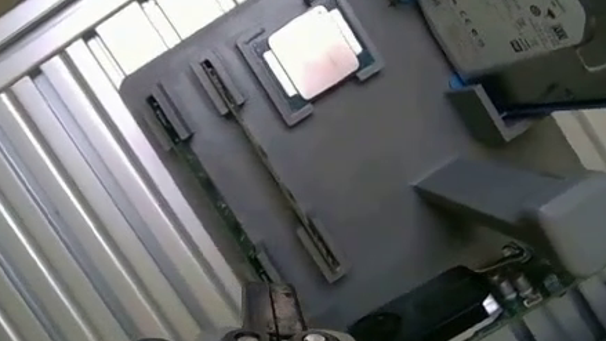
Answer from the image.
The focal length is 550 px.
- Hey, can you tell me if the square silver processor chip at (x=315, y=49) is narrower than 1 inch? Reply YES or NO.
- NO
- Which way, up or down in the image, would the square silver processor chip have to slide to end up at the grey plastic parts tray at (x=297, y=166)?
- down
